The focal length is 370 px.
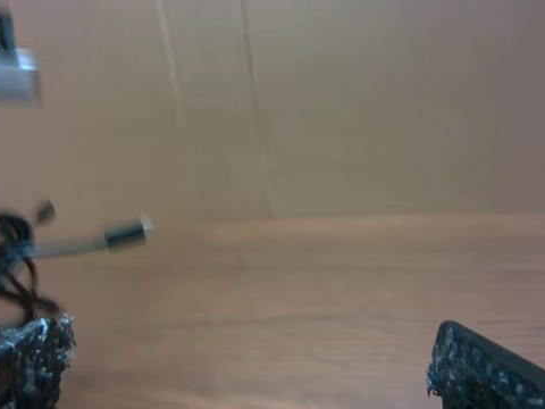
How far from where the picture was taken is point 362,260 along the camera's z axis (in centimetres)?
49.7

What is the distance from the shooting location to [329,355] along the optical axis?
13.88 inches

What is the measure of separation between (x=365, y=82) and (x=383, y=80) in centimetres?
2.6

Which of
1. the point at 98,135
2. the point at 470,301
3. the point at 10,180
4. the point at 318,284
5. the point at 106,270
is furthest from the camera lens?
the point at 10,180

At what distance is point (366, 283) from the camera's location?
0.448 meters

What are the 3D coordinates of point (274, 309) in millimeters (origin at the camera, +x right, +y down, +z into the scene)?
(2, 121, 427)

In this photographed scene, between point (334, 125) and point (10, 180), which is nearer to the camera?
point (334, 125)

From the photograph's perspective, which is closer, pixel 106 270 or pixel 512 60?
pixel 512 60

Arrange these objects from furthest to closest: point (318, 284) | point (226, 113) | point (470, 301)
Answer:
1. point (226, 113)
2. point (318, 284)
3. point (470, 301)

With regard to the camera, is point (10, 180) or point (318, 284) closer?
point (318, 284)

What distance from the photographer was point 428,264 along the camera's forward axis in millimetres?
469

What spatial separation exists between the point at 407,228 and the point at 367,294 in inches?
6.88

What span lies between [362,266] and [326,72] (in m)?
0.293

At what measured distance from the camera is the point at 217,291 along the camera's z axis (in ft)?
1.553

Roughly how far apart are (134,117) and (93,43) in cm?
14.0

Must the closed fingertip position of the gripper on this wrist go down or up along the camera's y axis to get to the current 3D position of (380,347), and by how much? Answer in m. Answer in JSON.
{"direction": "down", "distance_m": 0.101}

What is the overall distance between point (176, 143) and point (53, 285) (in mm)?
304

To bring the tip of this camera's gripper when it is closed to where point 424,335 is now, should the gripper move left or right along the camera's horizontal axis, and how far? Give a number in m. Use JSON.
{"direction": "right", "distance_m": 0.150}

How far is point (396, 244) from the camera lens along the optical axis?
20.60 inches

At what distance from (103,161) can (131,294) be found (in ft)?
1.053

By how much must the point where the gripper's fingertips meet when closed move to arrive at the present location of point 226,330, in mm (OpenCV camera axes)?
(-46, 103, 309)

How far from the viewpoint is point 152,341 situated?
401 mm

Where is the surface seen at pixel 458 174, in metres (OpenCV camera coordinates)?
(0.284, -0.046, 0.576)

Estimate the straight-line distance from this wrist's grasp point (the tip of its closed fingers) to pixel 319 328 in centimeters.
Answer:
31.2

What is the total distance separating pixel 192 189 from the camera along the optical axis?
26.84 inches

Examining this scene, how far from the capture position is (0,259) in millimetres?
238

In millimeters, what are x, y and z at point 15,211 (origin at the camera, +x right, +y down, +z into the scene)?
(-579, 17, 799)
